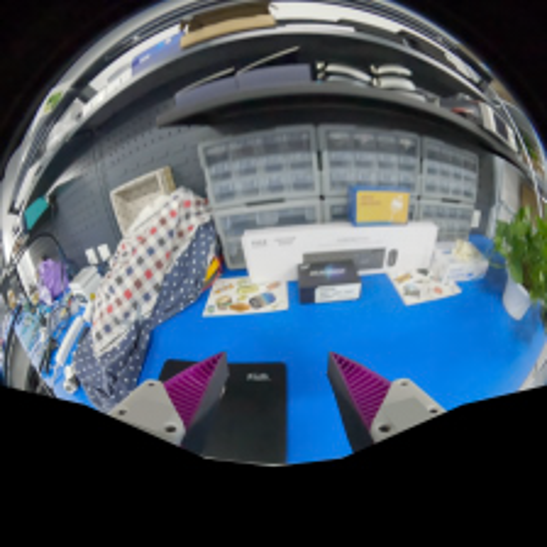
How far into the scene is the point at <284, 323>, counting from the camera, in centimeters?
Somewhere near 45.7 centimeters.

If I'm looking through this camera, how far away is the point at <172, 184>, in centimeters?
Depth: 62.6 centimeters.

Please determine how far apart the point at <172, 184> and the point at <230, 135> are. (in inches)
Somewhere around 12.6 inches.

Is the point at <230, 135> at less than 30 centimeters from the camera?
nope

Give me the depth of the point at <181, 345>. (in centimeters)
43.3 centimeters from the camera.

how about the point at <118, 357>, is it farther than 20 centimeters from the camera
yep

